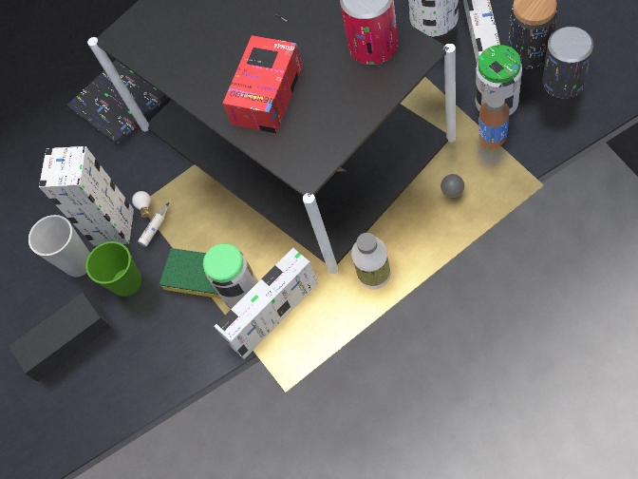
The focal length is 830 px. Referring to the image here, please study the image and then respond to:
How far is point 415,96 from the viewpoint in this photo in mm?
1494

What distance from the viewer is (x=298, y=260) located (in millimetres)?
1290

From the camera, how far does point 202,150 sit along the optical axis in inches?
59.22

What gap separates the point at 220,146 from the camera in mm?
1502

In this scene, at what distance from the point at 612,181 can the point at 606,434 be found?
0.705 meters

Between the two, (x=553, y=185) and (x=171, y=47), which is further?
(x=553, y=185)

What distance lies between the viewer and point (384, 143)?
1453 millimetres

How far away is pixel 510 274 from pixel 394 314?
0.327 m

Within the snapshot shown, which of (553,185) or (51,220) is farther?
(553,185)

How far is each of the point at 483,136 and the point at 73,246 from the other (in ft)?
2.301

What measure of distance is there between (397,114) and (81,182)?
553 millimetres

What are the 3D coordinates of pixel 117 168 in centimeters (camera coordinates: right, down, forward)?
(-36.4, -12.8, 152.6)

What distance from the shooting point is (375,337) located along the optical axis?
2.188 metres

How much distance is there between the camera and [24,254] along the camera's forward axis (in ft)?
4.848

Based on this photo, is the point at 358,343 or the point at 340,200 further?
the point at 358,343

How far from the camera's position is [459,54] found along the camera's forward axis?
1522 mm

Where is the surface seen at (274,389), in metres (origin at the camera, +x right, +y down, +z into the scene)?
(-0.114, 0.388, 2.170)
